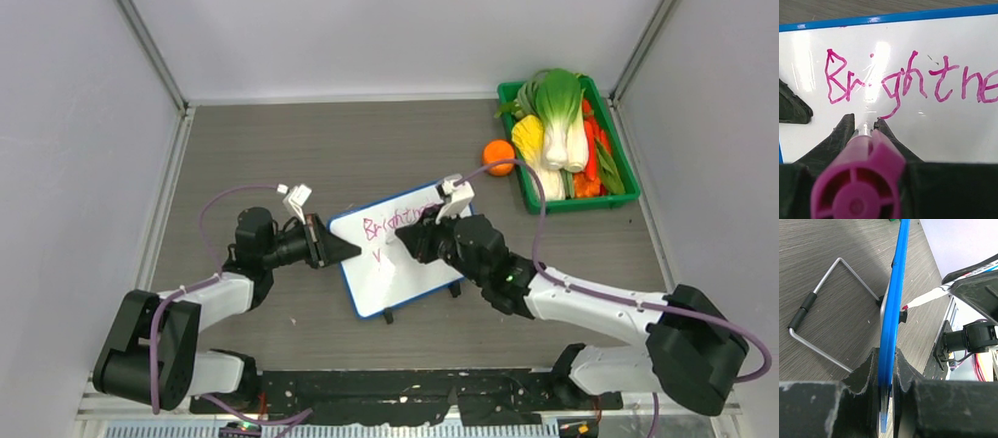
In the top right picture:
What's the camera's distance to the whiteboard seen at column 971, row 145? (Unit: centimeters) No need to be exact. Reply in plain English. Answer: From the viewpoint of this photo, the whiteboard seen at column 971, row 145 is 18 cm away.
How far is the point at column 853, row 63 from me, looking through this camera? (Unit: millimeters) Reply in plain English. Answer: The range from the camera to the point at column 853, row 63 is 192 mm.
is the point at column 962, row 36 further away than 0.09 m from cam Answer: yes
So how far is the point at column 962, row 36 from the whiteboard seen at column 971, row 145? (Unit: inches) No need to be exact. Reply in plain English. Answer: The Euclidean distance from the point at column 962, row 36 to the whiteboard seen at column 971, row 145 measures 3 in.
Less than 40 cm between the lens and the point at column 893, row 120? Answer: yes
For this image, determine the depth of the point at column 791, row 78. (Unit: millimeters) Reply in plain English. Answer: The point at column 791, row 78 sits 212 mm from the camera.
